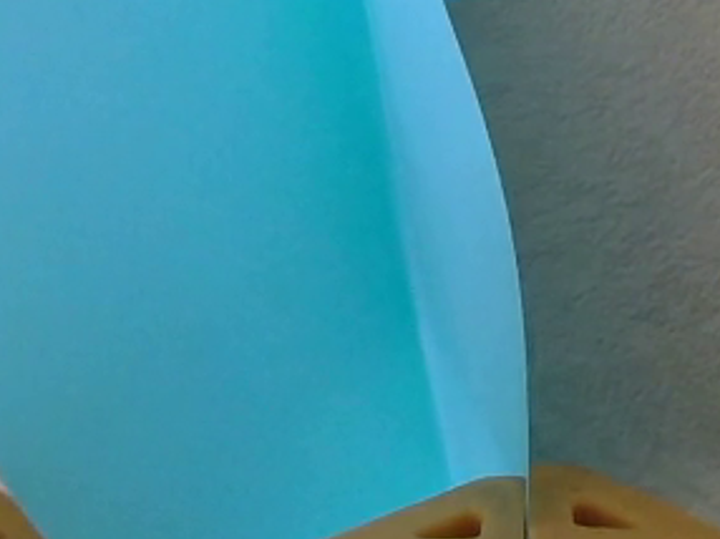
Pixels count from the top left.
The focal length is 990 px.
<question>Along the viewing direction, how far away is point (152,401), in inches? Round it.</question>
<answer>5 in</answer>
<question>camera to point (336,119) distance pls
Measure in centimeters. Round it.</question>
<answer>11 cm</answer>
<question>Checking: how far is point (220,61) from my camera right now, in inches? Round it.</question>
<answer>4 in</answer>
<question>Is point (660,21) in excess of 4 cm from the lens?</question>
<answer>yes</answer>
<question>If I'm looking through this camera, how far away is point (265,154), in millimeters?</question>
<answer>113 mm</answer>
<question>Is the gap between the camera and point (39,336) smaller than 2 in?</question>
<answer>no</answer>
